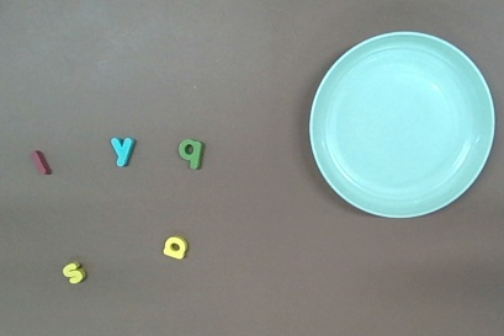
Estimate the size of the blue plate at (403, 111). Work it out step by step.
Actual span ≈ 19.8 cm
Edge pixels: (401, 32), (401, 217)
Span in pixels = 217 - 32 = 185 px
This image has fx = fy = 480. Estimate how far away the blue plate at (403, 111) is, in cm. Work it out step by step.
Distance = focal length * actual span / span in pixels = 480 * 19.8 / 185 = 51.4 cm
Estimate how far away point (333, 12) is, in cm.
51.3
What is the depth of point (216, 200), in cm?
55.8
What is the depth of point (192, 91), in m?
0.533
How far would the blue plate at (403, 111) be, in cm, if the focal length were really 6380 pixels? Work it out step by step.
Distance = focal length * actual span / span in pixels = 6380 * 19.8 / 185 = 682.8 cm
